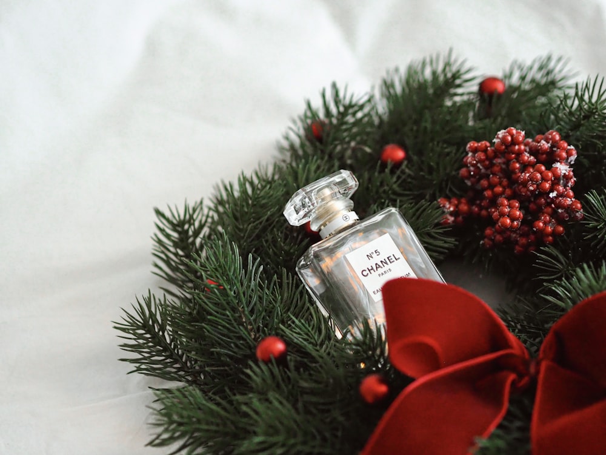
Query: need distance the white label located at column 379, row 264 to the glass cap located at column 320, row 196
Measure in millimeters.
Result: 48 millimeters.
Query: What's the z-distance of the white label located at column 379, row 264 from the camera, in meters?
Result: 0.426 meters.
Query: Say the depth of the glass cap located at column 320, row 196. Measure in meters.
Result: 0.431 meters.
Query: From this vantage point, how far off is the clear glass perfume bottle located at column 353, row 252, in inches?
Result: 16.8 inches.
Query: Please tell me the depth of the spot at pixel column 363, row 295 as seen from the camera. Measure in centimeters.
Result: 42.5 centimeters.
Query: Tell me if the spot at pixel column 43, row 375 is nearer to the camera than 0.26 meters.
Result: No.
